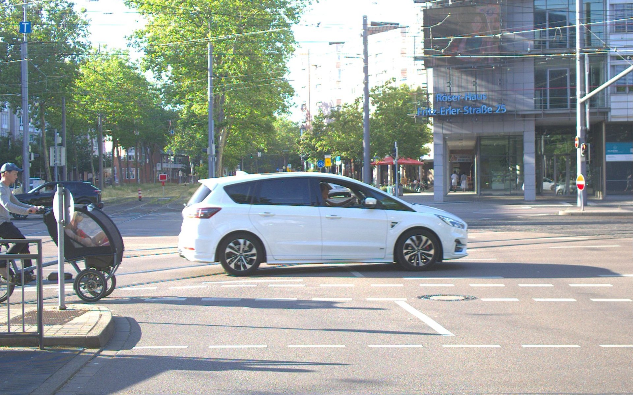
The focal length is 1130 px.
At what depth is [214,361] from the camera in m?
9.59

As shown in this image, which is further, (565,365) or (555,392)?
(565,365)

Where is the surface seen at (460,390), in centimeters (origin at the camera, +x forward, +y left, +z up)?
(816, -106, -142)

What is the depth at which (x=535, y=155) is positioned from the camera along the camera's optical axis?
2468 inches

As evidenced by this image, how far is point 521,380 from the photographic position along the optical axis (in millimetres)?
8605

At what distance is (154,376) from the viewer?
350 inches

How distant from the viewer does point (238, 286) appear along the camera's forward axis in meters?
16.1

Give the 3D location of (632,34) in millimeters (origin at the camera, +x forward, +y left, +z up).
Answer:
(59960, -16887, 8425)

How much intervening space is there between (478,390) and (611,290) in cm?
781

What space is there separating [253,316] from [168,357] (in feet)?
9.54

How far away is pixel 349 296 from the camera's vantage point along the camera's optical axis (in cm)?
1497

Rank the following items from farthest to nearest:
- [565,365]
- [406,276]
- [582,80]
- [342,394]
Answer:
1. [582,80]
2. [406,276]
3. [565,365]
4. [342,394]

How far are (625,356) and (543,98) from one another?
5400cm

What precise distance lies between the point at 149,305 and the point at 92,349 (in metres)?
3.61

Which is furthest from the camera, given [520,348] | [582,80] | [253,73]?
[253,73]

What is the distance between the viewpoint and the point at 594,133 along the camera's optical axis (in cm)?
5825

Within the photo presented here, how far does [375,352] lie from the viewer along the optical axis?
1006 cm

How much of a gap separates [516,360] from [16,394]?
4068 millimetres

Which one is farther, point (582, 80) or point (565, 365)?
point (582, 80)

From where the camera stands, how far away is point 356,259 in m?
18.0

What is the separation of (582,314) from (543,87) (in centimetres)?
5100

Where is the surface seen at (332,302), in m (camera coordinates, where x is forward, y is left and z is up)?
(13.98, -0.23, -1.35)

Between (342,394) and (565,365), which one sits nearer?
(342,394)
